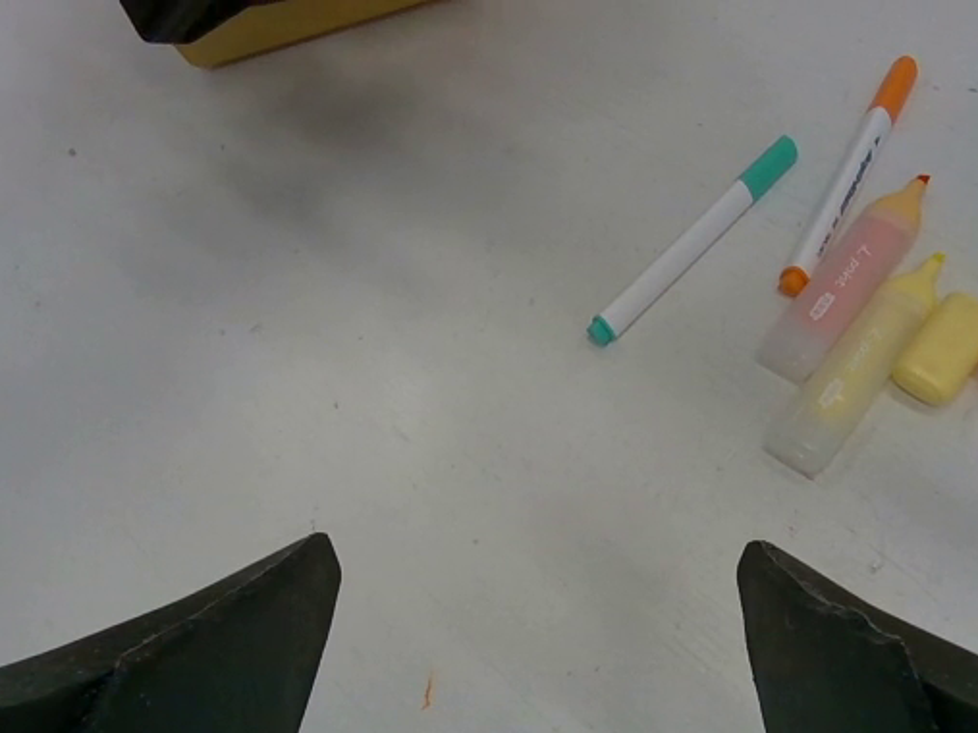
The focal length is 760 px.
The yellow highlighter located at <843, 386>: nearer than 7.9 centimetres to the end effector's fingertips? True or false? false
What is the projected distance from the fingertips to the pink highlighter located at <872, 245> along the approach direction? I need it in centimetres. 17.6 centimetres more.
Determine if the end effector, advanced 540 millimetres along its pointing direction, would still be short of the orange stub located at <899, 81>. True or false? false
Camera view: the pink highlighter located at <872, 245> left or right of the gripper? That's right.
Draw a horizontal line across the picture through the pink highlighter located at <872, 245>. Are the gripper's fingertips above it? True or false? False.
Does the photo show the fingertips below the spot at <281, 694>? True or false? False.
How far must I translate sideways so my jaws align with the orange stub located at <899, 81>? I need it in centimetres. 14.8 centimetres right to line up with the orange stub located at <899, 81>.
